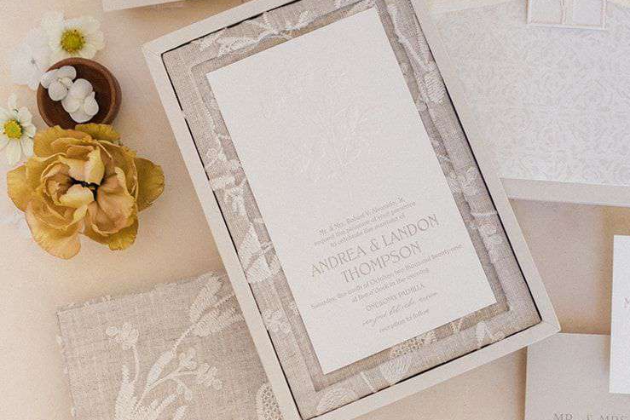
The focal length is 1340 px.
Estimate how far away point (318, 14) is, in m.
0.754
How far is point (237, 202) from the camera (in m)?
0.744
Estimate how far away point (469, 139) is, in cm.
75.1
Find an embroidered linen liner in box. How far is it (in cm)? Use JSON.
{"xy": [252, 223], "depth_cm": 74.3}
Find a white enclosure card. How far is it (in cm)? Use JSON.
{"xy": [350, 191], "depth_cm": 74.7}
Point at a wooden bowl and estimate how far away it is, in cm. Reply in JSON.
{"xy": [100, 91], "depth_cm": 80.6}
